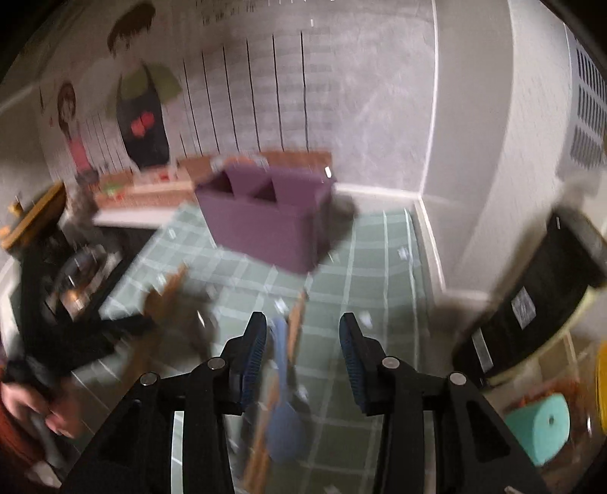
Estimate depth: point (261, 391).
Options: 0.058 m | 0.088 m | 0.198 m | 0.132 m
0.198 m
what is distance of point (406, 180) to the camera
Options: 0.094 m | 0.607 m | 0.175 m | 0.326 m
0.326 m
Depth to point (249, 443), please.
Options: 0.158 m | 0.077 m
0.158 m
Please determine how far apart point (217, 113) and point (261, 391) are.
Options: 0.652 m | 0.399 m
0.399 m
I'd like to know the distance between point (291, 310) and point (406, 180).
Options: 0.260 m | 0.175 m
0.260 m
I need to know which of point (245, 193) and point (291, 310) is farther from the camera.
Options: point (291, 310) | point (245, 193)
point (245, 193)
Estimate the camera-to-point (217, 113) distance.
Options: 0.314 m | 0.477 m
0.314 m
